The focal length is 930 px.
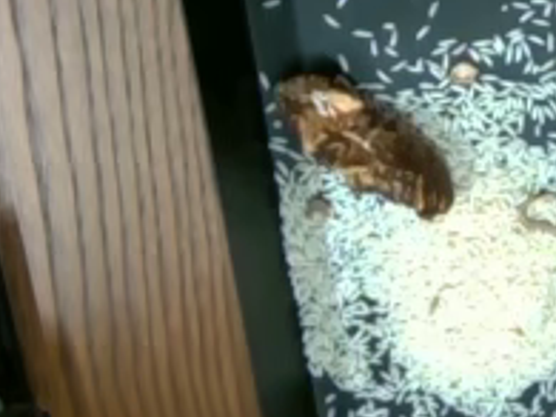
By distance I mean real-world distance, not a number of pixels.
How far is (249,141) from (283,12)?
50 millimetres

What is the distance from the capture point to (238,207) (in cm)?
36.2

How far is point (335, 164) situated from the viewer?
0.343 meters

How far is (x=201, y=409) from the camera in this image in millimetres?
407

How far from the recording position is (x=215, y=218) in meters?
0.371

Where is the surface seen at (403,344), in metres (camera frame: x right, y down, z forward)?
(0.051, 0.054, 0.374)

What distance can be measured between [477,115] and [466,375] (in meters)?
0.110

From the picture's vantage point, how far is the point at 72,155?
0.372 m

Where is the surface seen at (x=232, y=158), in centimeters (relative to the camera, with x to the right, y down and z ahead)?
(-1.5, -1.9, 35.5)

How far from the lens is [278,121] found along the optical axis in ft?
1.141

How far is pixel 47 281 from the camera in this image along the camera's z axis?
395mm

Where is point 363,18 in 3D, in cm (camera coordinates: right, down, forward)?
(3.0, -6.7, 32.6)

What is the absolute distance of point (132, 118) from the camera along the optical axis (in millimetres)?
362

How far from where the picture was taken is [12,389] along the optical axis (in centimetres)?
40.7

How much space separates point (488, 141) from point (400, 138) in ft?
0.107
